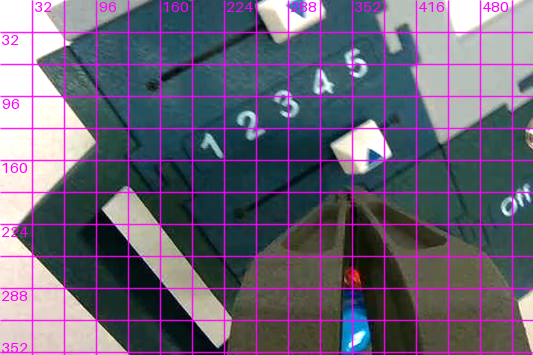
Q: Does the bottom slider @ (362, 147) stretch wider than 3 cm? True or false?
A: False.
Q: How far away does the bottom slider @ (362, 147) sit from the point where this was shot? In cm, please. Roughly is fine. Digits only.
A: 14
